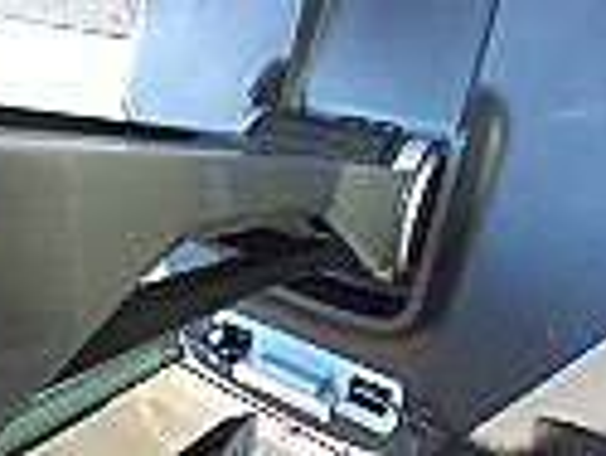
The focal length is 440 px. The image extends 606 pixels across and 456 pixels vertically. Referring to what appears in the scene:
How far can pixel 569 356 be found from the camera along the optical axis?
1.193 ft

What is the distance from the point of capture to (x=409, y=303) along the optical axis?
39.3 centimetres

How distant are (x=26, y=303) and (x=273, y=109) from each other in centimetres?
35.6

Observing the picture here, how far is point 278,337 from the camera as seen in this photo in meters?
0.51

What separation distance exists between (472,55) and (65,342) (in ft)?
1.29

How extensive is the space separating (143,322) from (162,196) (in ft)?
0.17

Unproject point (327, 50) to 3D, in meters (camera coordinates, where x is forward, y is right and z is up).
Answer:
(0.477, 0.027, 0.194)

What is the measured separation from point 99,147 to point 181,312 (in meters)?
0.08

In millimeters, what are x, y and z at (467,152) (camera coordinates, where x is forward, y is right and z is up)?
(389, 150, 69)

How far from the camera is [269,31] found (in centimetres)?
49.0

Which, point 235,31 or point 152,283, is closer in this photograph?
point 152,283

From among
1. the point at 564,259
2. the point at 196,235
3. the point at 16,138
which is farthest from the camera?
the point at 564,259

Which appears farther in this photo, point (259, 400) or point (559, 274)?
point (259, 400)

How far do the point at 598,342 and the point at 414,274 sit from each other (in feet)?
0.54

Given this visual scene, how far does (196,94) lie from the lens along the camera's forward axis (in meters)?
0.54

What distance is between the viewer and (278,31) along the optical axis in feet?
1.59

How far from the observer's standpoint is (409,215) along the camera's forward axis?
340 millimetres

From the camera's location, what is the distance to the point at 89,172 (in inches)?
4.69

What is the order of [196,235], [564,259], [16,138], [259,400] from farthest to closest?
[259,400], [564,259], [196,235], [16,138]

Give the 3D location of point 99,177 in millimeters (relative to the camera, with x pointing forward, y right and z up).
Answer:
(122, -55, 14)

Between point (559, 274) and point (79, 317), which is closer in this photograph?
point (79, 317)

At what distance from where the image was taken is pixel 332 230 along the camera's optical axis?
0.914ft

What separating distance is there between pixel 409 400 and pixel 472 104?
298mm
